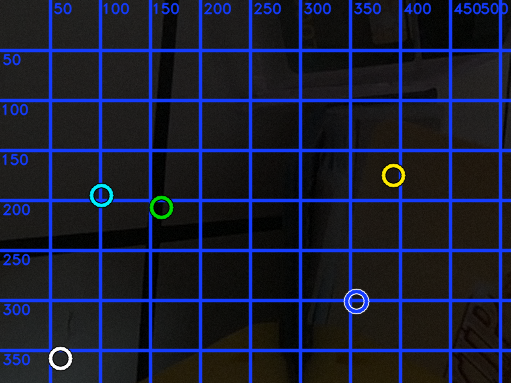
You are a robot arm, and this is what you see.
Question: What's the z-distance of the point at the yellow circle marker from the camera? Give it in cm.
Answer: 9.4 centimeters

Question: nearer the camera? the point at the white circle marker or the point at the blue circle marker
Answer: the point at the blue circle marker

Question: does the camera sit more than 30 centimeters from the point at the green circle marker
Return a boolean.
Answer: false

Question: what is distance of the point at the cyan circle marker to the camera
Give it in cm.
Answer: 12.5 centimeters

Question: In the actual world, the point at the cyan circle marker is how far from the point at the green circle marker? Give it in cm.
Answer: 1.6 centimeters

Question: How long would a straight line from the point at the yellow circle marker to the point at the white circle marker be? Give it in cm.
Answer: 8.0 centimeters

